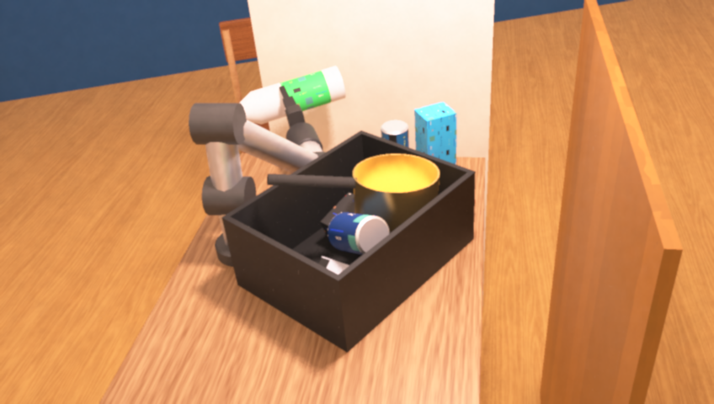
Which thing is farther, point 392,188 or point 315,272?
point 392,188

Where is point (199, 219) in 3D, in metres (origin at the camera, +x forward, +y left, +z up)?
(3.125, 0.714, -0.078)

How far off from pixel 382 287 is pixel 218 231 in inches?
19.02

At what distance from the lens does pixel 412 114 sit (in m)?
1.99

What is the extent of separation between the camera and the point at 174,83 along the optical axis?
4.38 meters

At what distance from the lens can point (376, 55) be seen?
1.90 metres

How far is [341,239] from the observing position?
1281 millimetres

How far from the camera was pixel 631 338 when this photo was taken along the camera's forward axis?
3.034 ft

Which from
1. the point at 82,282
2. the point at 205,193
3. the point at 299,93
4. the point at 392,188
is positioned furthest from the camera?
the point at 82,282

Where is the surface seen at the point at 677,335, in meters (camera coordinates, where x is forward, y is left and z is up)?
(2.343, -1.091, -0.455)

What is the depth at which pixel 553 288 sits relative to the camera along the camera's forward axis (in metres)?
1.89

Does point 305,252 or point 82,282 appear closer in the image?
point 305,252

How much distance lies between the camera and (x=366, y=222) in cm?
124.1

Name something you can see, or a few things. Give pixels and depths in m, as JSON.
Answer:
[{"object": "pot", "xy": [381, 178], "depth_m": 1.439}]

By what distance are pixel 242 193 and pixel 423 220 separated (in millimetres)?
361

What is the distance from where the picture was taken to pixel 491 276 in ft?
8.72

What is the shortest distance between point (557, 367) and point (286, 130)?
1.02 metres

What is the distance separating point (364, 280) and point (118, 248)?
2.09 meters
